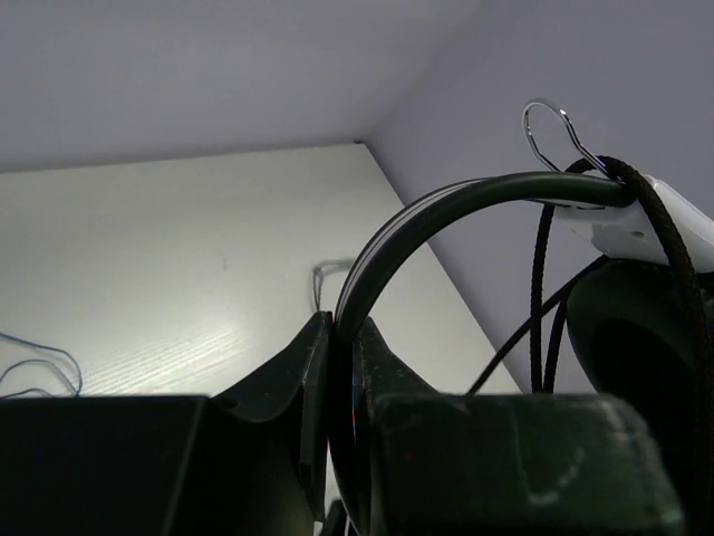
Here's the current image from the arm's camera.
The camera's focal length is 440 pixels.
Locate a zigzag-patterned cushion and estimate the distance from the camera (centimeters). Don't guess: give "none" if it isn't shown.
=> none
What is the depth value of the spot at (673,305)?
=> 13.2 centimetres
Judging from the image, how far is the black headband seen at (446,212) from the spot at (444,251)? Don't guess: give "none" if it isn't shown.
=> 83.4 centimetres
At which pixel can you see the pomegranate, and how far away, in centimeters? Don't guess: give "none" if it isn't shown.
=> none
